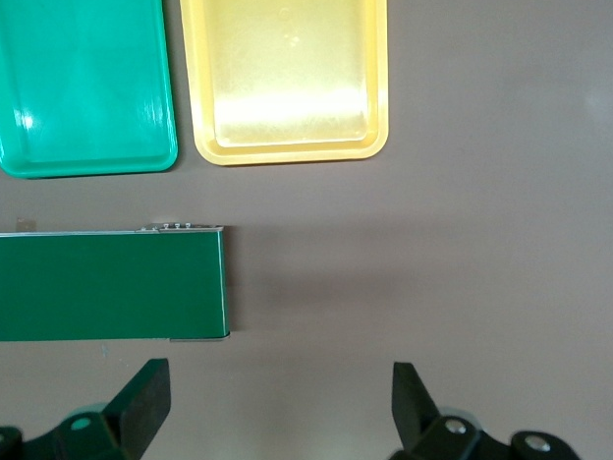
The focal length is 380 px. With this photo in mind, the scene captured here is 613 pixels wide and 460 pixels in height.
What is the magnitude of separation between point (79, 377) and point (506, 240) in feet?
2.312

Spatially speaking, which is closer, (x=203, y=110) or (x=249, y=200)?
(x=203, y=110)

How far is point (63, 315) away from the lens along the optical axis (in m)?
0.517

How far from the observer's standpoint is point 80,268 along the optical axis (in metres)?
0.507

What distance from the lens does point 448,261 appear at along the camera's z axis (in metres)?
0.571

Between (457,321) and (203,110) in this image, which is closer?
(203,110)

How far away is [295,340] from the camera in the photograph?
59.5cm

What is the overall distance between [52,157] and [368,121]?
1.499 feet

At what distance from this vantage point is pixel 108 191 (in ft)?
1.825

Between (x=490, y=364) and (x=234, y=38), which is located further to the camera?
(x=490, y=364)

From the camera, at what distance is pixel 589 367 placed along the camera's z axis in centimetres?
60.0

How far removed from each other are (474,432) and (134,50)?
588mm

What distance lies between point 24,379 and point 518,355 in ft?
2.607

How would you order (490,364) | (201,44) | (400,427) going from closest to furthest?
(400,427) < (201,44) < (490,364)

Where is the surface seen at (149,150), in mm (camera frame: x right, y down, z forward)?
(-224, -113, 545)

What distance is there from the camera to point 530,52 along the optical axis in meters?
0.518

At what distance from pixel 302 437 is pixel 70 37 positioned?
2.275ft

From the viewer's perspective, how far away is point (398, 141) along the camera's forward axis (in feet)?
1.773

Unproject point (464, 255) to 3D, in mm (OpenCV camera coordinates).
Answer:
(238, 38, 569)

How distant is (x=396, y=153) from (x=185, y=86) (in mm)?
311

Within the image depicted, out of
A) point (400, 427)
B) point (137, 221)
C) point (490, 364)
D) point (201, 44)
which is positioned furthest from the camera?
point (490, 364)

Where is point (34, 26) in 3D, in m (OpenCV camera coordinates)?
(-0.368, -0.276, 0.517)

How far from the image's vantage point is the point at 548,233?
1.846 ft
